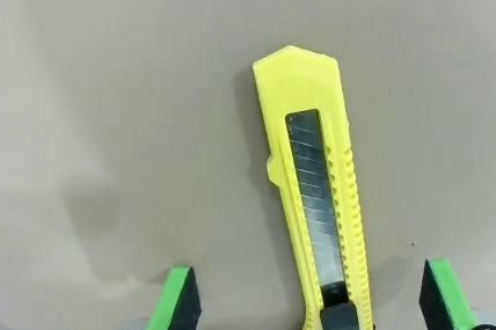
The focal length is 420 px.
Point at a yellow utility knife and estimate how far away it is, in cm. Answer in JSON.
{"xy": [298, 80], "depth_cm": 11.1}
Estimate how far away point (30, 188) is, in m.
0.123
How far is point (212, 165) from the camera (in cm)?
12.9
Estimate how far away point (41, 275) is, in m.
0.141
